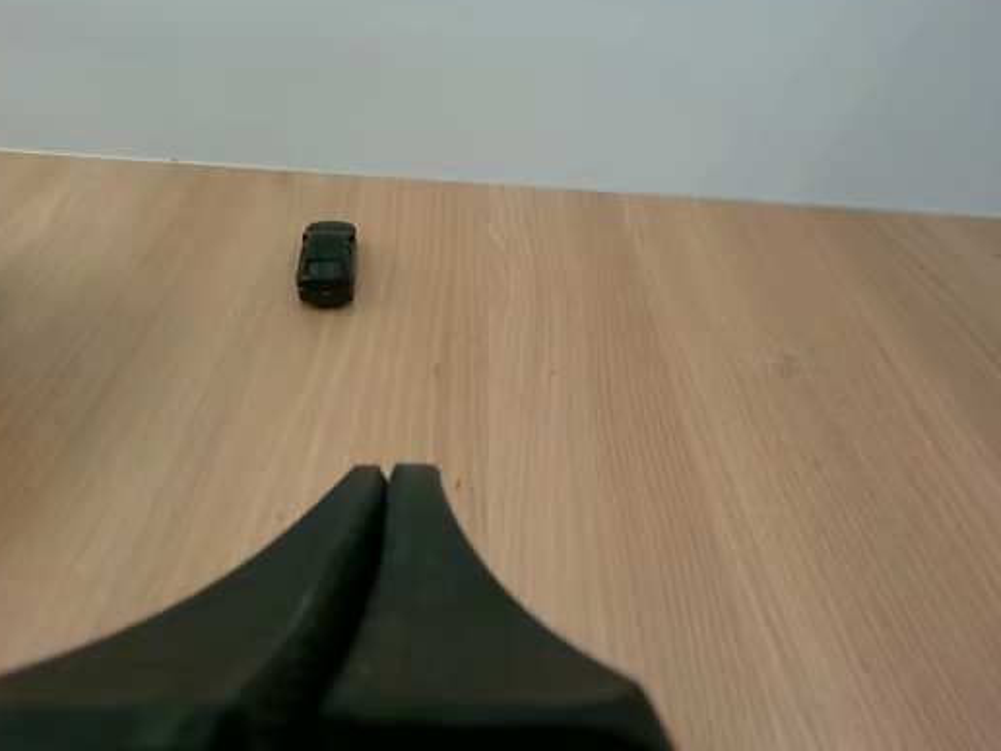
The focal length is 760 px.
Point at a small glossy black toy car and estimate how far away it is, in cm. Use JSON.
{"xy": [328, 241], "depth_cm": 37.7}
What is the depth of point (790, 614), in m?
0.25
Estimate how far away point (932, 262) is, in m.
0.45
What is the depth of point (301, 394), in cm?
31.5
